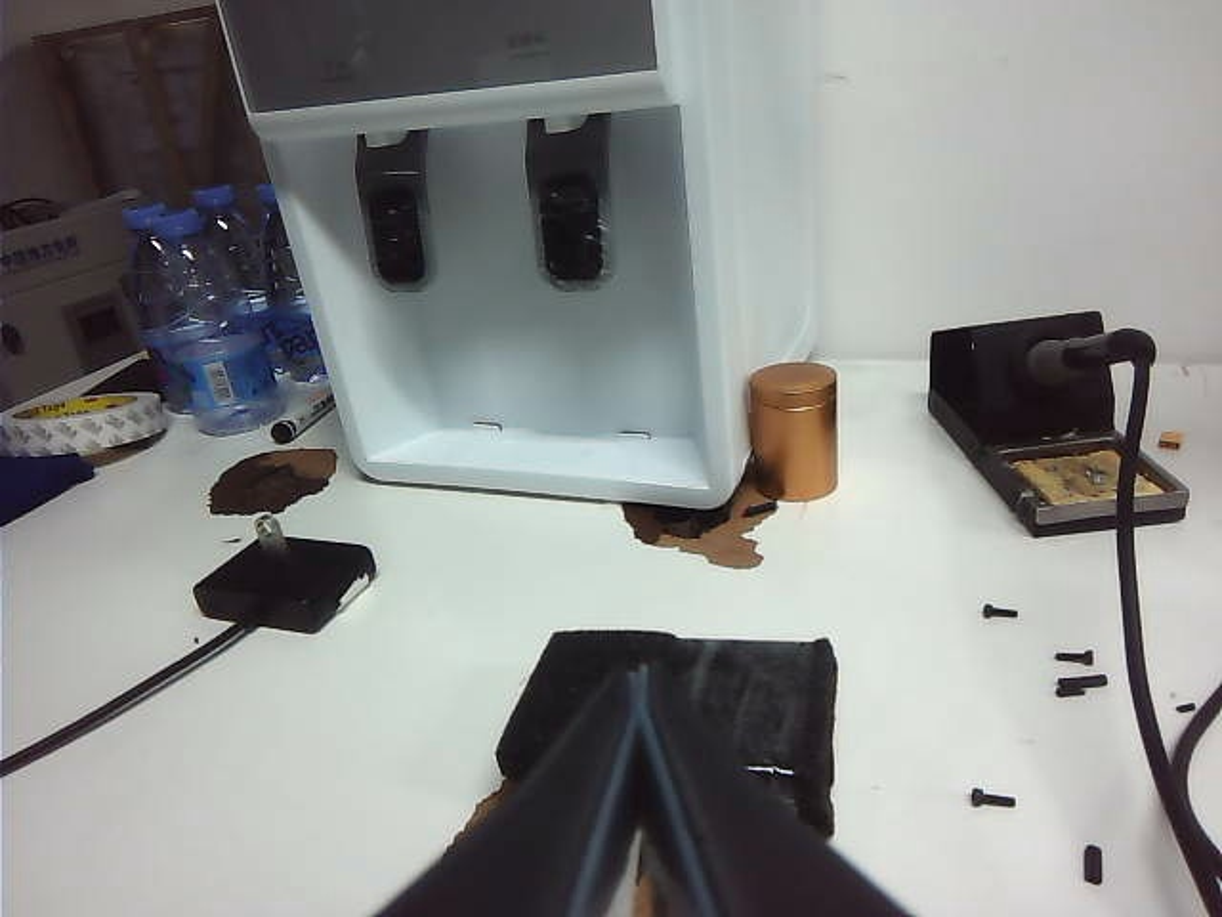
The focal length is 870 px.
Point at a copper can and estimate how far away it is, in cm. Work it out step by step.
Location: (791, 392)
Endpoints: (791, 363), (794, 499)
Span in the image = √((794 − 791)² + (499 − 363)²) = 136 px
Physical span ≈ 7.4 cm
Depth = focal length × physical span ÷ span in the image = 870 × 7.4 ÷ 136 = 47.3 cm
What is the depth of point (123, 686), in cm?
39.4
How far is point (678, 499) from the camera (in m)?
0.468
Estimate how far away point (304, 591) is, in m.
0.416
